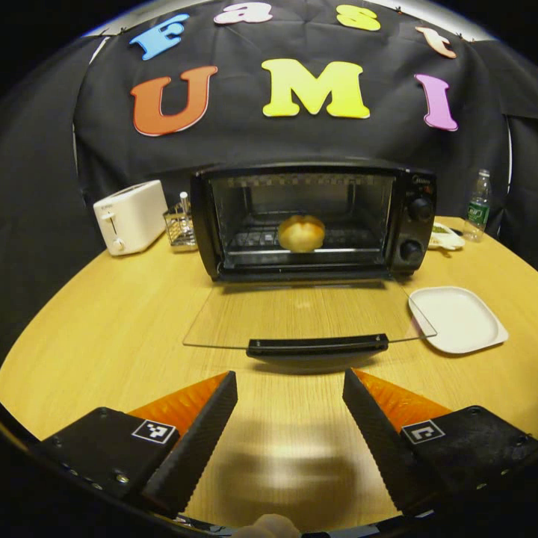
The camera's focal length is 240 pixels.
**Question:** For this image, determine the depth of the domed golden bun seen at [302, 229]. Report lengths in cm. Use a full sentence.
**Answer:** The range from the camera to the domed golden bun seen at [302, 229] is 32.9 centimetres.

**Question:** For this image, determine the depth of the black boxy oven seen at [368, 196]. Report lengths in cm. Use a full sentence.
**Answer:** The range from the camera to the black boxy oven seen at [368, 196] is 38.7 centimetres.

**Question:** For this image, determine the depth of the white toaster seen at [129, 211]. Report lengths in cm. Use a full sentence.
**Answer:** The range from the camera to the white toaster seen at [129, 211] is 41.1 centimetres.

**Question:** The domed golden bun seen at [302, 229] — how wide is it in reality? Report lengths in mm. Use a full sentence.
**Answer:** The domed golden bun seen at [302, 229] has a width of 65 millimetres.

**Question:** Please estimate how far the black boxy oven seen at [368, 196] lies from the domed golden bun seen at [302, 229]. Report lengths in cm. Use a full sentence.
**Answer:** Measured point to point, the black boxy oven seen at [368, 196] and the domed golden bun seen at [302, 229] are 15.7 centimetres apart.

